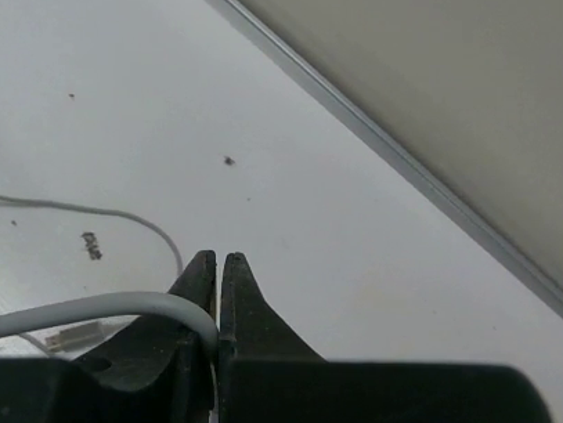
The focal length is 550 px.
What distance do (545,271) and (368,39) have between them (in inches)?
13.51

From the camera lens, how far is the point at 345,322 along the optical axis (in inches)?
21.43

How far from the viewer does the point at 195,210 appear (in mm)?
537

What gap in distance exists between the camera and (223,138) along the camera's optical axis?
582 mm

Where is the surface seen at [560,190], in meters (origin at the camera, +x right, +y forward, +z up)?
(0.287, 0.578, 0.023)

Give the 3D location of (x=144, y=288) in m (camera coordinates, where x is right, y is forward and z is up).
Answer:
(-0.125, 0.489, -0.070)

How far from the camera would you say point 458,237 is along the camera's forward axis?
0.638m

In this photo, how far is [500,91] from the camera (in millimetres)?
547

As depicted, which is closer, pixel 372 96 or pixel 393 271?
pixel 393 271

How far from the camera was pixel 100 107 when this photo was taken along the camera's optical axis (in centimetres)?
54.6

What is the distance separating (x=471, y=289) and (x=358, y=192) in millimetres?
162

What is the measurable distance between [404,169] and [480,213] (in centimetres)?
10.8

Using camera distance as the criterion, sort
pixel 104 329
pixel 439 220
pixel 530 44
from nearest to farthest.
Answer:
pixel 104 329
pixel 530 44
pixel 439 220

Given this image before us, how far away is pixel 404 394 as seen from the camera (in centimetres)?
3.3

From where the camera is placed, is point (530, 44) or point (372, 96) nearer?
point (530, 44)

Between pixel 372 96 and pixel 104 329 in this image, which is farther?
pixel 372 96

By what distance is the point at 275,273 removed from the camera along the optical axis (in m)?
0.540

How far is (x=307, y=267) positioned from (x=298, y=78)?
242 millimetres

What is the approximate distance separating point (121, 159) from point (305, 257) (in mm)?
210

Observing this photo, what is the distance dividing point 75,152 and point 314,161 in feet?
0.840

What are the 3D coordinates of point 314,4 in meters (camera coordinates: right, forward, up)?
(0.038, 0.620, 0.238)

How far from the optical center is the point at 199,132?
575mm

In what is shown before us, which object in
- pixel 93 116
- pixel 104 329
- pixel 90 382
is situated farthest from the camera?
pixel 93 116
